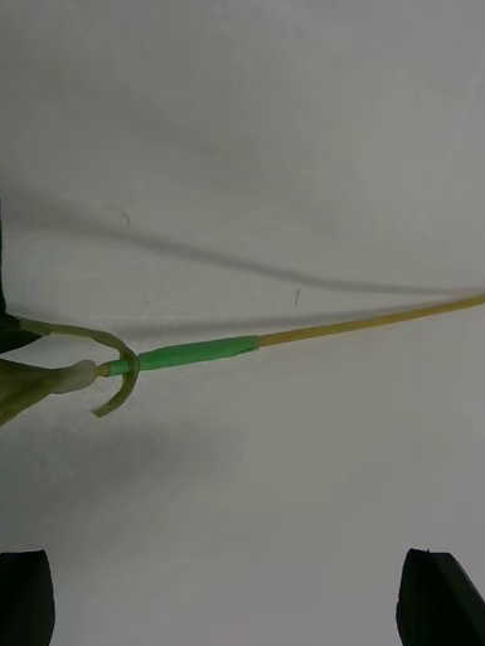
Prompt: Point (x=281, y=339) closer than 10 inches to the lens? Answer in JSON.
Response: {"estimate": true}

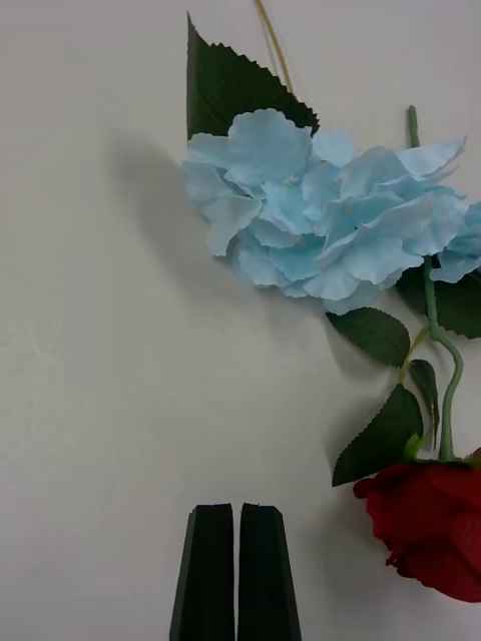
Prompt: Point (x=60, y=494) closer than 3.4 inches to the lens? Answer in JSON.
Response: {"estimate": false}

